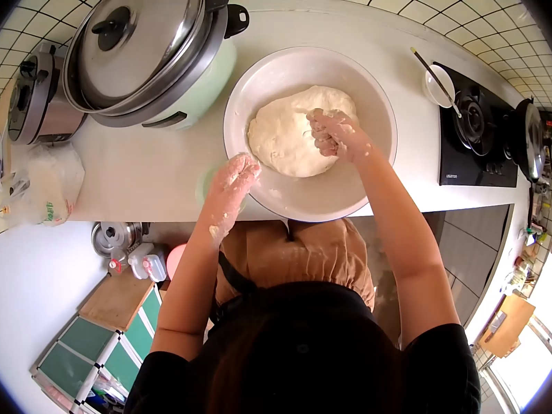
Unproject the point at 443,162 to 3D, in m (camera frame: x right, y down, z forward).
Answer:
(0.517, -0.135, 0.491)

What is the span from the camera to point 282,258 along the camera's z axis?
0.385 metres

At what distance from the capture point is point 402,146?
1.522ft

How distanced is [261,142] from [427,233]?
0.347 m

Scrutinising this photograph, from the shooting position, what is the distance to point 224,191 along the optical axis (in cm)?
24.5

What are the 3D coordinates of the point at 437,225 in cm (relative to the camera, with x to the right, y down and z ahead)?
(116.2, 13.2, 120.2)

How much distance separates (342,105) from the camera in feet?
1.321

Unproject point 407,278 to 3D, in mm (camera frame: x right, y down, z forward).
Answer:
(198, 107, 261)

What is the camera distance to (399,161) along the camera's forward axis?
47.3cm

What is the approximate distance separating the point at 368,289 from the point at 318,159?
29.7 cm

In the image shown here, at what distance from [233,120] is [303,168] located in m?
0.185

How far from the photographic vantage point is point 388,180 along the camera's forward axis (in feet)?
0.887

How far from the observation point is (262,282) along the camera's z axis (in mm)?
360

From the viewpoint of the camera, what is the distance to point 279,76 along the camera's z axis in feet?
1.283

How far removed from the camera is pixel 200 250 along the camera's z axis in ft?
0.871
